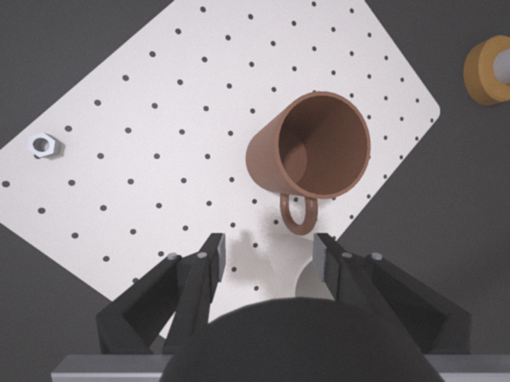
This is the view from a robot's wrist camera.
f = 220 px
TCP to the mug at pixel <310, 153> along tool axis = 0.115 meters.
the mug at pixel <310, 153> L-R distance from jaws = Right 0.054 meters.
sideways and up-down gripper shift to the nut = Left 0.205 meters and up 0.073 meters.
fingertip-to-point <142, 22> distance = 0.249 meters.
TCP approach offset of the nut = 0.064 meters.
